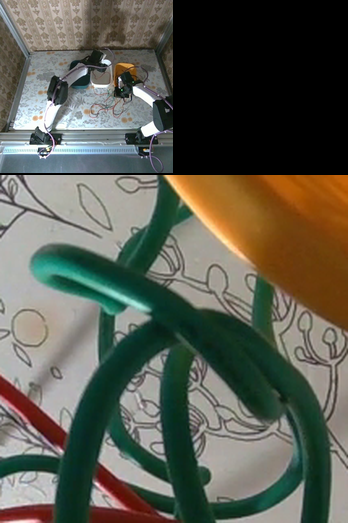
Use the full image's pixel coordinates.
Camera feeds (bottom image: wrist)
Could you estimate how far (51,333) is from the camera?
0.139 meters

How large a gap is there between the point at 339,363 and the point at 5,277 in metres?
0.073

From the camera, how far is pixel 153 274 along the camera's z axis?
0.130m

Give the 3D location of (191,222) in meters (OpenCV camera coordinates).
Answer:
(0.003, -0.025, 0.126)

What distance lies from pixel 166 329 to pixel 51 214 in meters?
0.081

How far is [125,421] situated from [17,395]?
0.026 meters

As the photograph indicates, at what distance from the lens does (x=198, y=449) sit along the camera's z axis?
0.136 metres

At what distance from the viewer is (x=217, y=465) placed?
136 mm

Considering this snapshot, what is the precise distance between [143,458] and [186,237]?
0.047 m

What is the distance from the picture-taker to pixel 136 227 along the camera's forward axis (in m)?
0.129

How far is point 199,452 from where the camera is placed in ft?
0.446

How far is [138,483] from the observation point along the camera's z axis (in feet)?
0.460

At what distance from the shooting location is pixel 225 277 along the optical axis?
12.7 centimetres

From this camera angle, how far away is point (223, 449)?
13.4 cm

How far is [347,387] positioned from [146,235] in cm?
4.8

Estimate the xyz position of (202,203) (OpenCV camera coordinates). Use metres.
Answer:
(0.003, -0.014, 0.062)

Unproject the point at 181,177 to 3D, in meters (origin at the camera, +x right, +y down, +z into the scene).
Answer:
(0.001, -0.016, 0.061)
